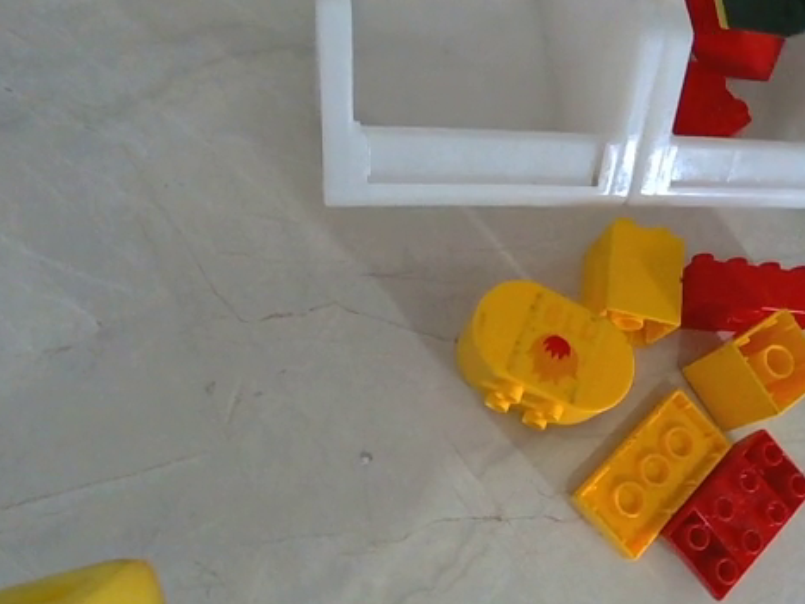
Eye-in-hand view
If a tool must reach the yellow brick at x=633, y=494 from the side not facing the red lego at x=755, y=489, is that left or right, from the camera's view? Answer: Left
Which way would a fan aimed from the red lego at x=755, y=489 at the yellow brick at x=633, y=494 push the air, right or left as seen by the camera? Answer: Left
